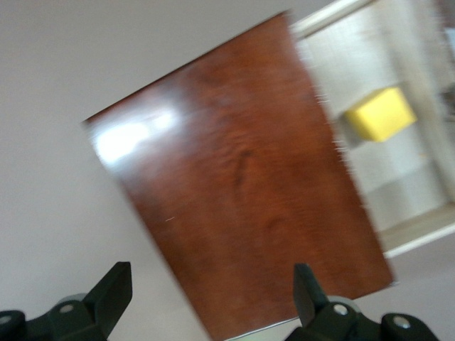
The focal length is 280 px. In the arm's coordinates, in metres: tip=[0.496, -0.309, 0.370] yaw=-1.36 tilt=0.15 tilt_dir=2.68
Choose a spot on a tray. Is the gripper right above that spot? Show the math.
Tray: pixel (399, 177)
Going straight down, the gripper lands at: (234, 197)
Error right in the picture ≈ 0.231 m
Error up in the picture ≈ 0.003 m
Picture right, in the arm's axes = (cos(yaw), sin(yaw)) = (cos(-1.36), sin(-1.36)) = (0.209, -0.978)
Picture up, in the arm's axes = (-sin(yaw), cos(yaw)) = (0.978, 0.209)
Move = error right × picture right + error up × picture up = 0.231 × (0.209, -0.978) + 0.003 × (0.978, 0.209) = (0.051, -0.225) m
Goal = tip + move = (0.496, -0.309) + (0.051, -0.225) = (0.547, -0.534) m
Distance to move = √(0.051² + (-0.225)²) = 0.231 m
Lined up (within 0.02 m)? 0.231 ≥ 0.02, so no
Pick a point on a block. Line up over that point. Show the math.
Block: pixel (380, 114)
Going straight down, the gripper lands at: (234, 197)
Error right in the picture ≈ 0.175 m
Error up in the picture ≈ 0.093 m
Picture right, in the arm's axes = (cos(yaw), sin(yaw)) = (cos(-1.36), sin(-1.36)) = (0.209, -0.978)
Picture up, in the arm's axes = (-sin(yaw), cos(yaw)) = (0.978, 0.209)
Move = error right × picture right + error up × picture up = 0.175 × (0.209, -0.978) + 0.093 × (0.978, 0.209) = (0.128, -0.152) m
Goal = tip + move = (0.496, -0.309) + (0.128, -0.152) = (0.624, -0.461) m
Distance to move = √(0.128² + (-0.152)²) = 0.199 m
Lined up already (within 0.02 m)? 0.199 ≥ 0.02, so no
